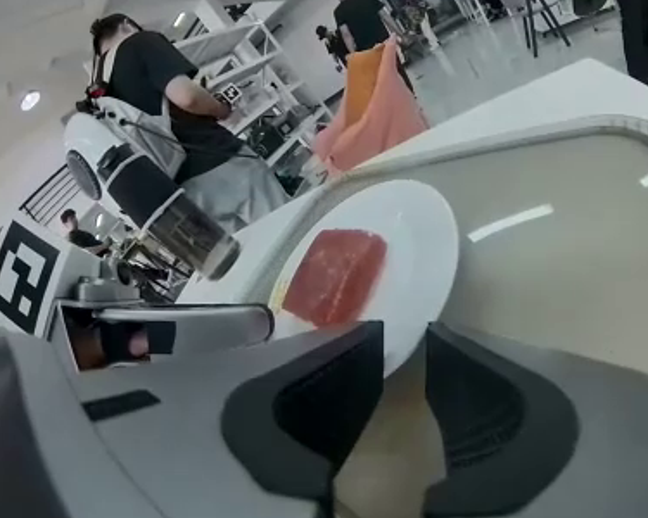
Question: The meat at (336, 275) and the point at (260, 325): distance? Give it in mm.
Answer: approximately 64 mm

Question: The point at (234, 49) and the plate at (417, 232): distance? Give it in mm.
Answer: approximately 3667 mm

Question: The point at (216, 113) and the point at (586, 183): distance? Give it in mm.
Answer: approximately 1085 mm

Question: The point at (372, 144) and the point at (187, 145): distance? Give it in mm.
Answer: approximately 817 mm

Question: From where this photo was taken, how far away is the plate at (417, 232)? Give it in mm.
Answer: approximately 140 mm

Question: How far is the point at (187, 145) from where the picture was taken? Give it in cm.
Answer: approximately 86 cm

